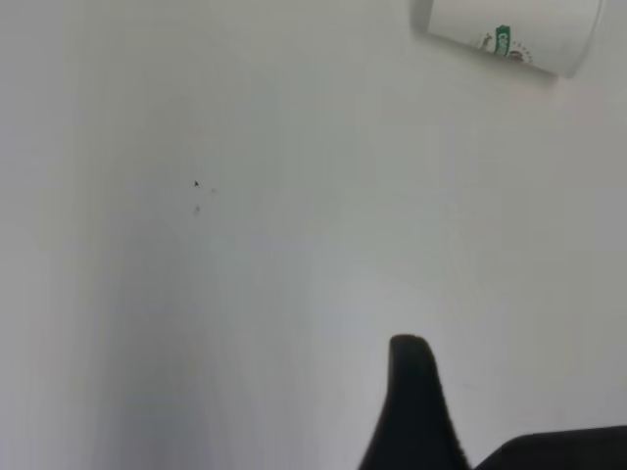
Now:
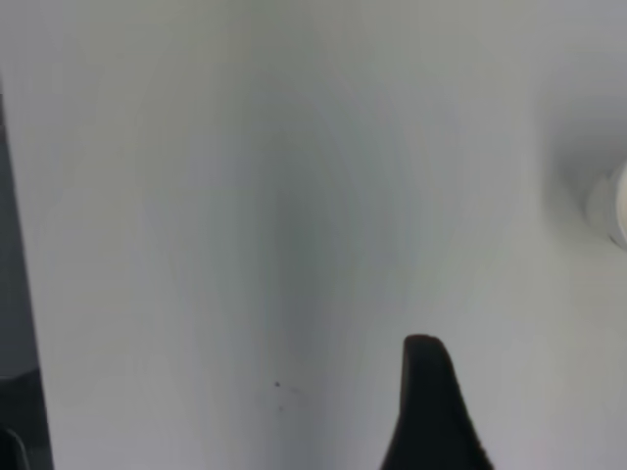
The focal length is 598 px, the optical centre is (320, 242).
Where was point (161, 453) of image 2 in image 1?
[52, 268]
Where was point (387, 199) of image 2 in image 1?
[324, 17]
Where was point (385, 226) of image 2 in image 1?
[321, 42]
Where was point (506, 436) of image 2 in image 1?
[433, 247]
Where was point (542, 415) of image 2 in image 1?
[467, 227]
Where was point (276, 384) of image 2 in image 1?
[198, 193]
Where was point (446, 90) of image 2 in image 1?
out of view
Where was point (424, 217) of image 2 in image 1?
[359, 37]
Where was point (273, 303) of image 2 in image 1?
[201, 109]
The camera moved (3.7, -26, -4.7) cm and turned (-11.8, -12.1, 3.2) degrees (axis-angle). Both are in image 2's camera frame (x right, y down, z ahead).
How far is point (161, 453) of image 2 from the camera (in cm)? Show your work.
In image 1: (52, 268)
Lens distortion: small
Without the rotation = (52, 268) rotated by (11.8, 12.1, -3.2) degrees = (189, 157)
Parallax in y = 157 - 453 = -296 px
Pixels from centre = 157 - 242 = -85 px
Depth = (focal length · move down - pixels from centre · move ahead) / parallax = (598 · (-26) - (-85) · (-4.7)) / (-296) = (-15548 - 399.5) / (-296) = -15947.5 / (-296) = 53.9 cm
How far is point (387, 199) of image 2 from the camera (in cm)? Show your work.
In image 1: (324, 17)
Lens distortion: small
Without the rotation = (324, 17) rotated by (11.8, 12.1, -3.2) degrees = (442, -149)
Parallax in y = -149 - 199 = -348 px
Pixels from centre = -149 - 242 = -391 px
Depth = (focal length · move down - pixels from centre · move ahead) / parallax = (598 · (-26) - (-391) · (-4.7)) / (-348) = (-15548 - 1837.7) / (-348) = -17385.7 / (-348) = 50.0 cm
